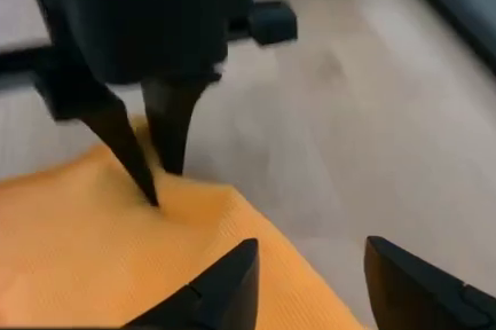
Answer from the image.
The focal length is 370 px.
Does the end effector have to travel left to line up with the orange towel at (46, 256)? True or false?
True
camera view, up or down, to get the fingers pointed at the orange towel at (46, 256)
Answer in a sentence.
Go down.
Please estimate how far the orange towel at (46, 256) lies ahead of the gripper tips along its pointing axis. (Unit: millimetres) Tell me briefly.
About 79 mm, forward only.
